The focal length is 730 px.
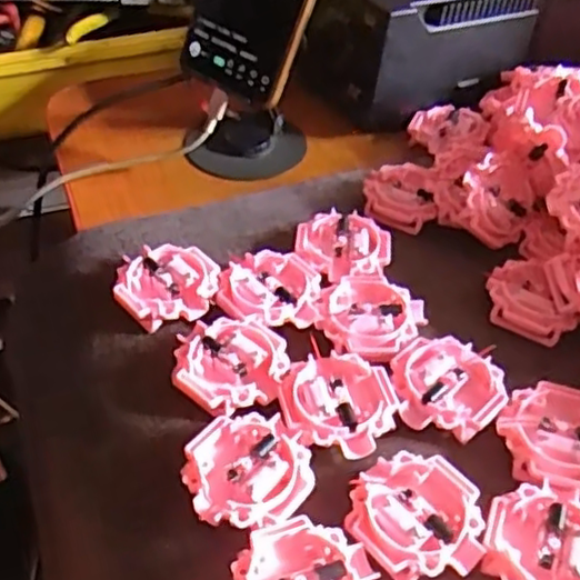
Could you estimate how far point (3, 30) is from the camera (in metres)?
0.587

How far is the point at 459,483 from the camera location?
309 mm

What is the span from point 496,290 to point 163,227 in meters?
0.195

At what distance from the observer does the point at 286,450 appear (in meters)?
0.314

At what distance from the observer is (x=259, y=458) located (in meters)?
0.312

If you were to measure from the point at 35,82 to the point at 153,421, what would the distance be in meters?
0.351

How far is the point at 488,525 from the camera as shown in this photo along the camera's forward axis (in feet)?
0.978

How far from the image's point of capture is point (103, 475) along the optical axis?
331mm

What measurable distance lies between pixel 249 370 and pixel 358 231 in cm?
11.7

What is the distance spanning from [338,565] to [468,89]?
0.376 m

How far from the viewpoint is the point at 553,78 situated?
19.01 inches

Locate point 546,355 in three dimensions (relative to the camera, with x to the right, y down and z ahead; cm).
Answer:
(13.5, 3.5, 38.9)

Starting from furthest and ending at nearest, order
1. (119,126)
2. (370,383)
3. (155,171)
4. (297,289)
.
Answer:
(119,126)
(155,171)
(297,289)
(370,383)

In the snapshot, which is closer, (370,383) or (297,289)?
(370,383)

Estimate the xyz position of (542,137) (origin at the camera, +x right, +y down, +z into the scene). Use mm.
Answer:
(143, -86, 419)

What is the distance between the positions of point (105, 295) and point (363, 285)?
139 millimetres

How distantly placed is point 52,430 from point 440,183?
259 mm

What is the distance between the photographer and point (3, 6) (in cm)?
56.9

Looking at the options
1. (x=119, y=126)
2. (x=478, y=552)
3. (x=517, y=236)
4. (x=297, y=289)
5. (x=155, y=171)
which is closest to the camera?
(x=478, y=552)

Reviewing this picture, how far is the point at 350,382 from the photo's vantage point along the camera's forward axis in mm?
349

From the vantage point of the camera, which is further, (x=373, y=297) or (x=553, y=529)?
(x=373, y=297)

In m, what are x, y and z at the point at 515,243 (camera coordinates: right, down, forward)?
(0.131, -0.027, 0.430)
